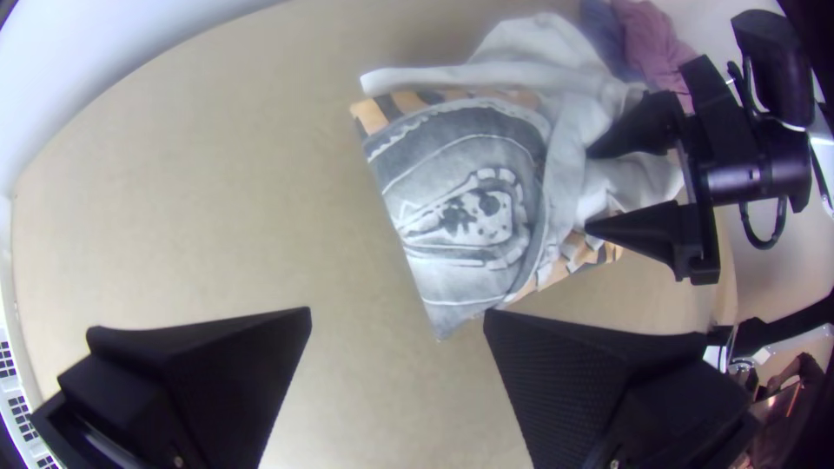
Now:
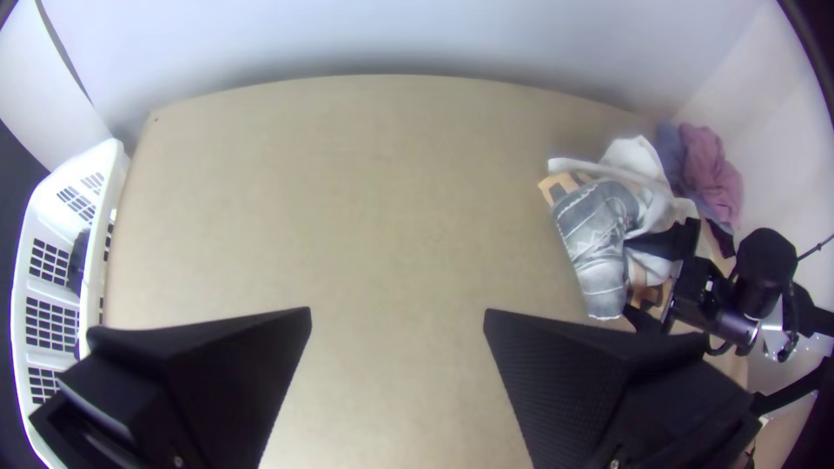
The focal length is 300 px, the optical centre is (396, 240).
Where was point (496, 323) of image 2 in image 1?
on the gripper
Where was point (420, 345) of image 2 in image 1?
hidden
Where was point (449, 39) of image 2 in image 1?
out of view
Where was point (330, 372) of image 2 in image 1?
hidden
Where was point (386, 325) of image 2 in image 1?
hidden
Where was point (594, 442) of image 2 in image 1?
on the gripper
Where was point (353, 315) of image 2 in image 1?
hidden
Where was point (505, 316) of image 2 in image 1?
on the gripper
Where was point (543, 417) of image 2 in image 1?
on the gripper
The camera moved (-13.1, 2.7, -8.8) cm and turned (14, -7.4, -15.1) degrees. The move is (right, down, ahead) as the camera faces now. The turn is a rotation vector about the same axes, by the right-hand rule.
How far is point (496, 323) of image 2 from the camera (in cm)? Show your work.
Match in image 1: it moves with the camera, so can't triangulate
Depth ≈ 9.9 cm
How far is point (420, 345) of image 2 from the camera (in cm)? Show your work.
Match in image 1: hidden, so can't triangulate
Depth ≈ 25.7 cm
